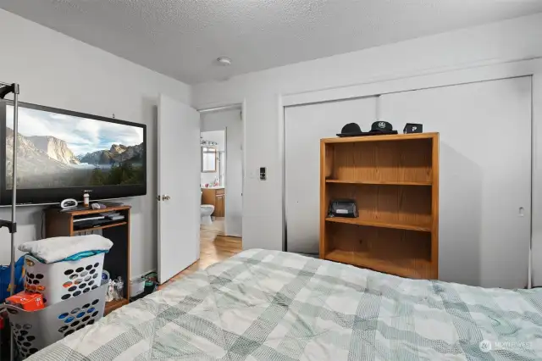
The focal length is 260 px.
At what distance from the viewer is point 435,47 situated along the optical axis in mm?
2236

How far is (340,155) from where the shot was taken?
2416 millimetres

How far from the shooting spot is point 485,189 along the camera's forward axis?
209cm

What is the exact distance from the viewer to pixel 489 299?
1054 mm

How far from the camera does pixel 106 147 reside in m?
2.40

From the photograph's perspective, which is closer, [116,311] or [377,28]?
[116,311]

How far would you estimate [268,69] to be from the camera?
117 inches

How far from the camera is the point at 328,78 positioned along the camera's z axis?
8.80ft

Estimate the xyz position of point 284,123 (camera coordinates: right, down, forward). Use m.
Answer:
(0.15, -0.65, 2.94)

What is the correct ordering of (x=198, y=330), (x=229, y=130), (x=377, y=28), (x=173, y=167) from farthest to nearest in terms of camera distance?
1. (x=229, y=130)
2. (x=173, y=167)
3. (x=377, y=28)
4. (x=198, y=330)

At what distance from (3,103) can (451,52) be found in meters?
3.40

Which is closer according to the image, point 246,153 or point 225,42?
point 225,42

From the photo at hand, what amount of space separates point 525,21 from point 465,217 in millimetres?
1563

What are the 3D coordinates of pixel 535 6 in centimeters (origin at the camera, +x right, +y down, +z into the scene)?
(190, -125, 186)

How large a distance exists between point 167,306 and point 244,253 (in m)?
0.68

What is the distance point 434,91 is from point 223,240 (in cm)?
374

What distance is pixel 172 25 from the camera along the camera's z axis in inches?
81.4

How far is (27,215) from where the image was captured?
204 centimetres

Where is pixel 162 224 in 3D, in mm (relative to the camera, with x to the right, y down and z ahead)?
(-1206, 483, 2871)

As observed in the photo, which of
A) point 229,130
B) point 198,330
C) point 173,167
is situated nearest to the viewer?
point 198,330

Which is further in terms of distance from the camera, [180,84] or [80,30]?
[180,84]

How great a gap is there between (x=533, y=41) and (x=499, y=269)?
5.84 feet

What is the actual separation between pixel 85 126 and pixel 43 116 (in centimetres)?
30
